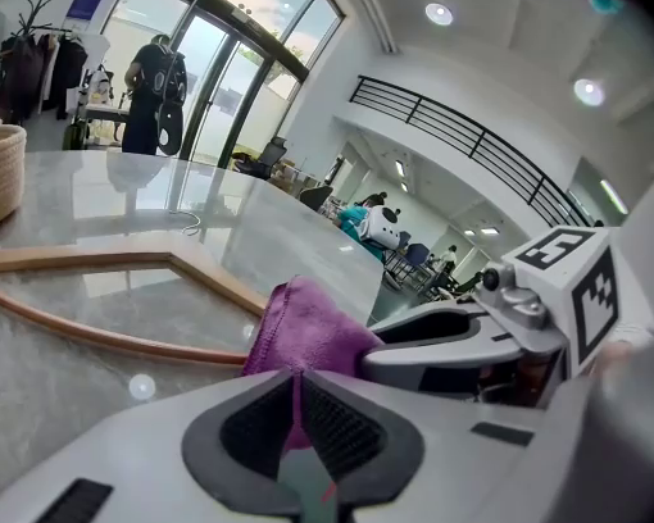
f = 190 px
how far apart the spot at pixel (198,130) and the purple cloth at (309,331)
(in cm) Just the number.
391.3
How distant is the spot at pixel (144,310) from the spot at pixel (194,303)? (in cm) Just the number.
4.4
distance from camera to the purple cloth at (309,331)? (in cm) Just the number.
13.7
